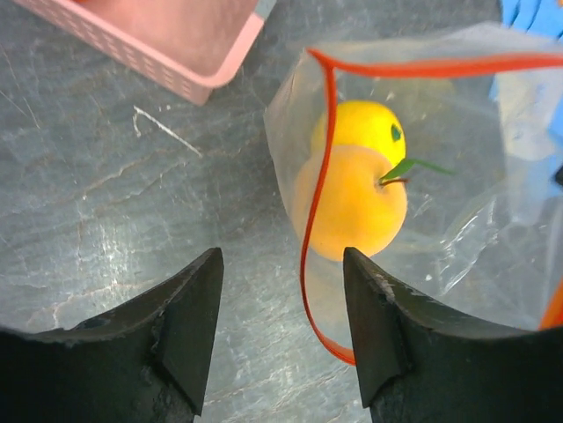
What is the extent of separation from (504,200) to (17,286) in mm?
503

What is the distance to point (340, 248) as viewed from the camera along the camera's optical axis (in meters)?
0.221

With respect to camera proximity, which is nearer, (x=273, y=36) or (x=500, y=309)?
(x=273, y=36)

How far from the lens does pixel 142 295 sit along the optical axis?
9.4 centimetres

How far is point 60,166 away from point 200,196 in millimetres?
114

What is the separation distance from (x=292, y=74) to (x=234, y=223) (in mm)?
154

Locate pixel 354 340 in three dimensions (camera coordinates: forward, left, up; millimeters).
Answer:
(124, -24, -47)

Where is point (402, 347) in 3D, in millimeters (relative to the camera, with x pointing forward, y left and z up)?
(73, -25, -29)

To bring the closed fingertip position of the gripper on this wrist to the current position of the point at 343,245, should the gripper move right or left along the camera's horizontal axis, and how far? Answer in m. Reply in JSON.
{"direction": "right", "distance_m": 0.038}

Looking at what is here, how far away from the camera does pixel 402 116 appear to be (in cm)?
36.9

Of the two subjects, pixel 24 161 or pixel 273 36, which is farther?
pixel 273 36

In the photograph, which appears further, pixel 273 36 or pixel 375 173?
pixel 273 36

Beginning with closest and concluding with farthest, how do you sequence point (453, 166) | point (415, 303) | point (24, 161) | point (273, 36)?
1. point (415, 303)
2. point (24, 161)
3. point (273, 36)
4. point (453, 166)

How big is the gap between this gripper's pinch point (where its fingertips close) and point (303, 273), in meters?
0.188

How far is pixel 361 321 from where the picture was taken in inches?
4.44

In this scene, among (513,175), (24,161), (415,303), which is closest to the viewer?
(415,303)

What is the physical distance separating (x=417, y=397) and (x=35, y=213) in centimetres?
30.7

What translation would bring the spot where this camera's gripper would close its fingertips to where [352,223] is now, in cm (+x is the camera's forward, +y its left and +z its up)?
(6.3, -4.3, 1.2)

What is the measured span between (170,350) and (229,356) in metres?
0.257

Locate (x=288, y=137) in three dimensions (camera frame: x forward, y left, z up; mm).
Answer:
(325, -1, 69)

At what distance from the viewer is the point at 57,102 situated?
0.905ft

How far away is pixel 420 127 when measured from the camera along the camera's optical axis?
0.377 meters

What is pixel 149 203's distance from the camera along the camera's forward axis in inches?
11.65

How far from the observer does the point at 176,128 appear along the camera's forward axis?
0.302 metres

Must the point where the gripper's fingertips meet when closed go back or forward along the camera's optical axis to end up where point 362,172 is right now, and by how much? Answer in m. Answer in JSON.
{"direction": "forward", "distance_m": 0.062}

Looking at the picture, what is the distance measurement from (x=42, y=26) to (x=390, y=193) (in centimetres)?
30.0

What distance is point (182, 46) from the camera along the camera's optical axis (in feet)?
0.985
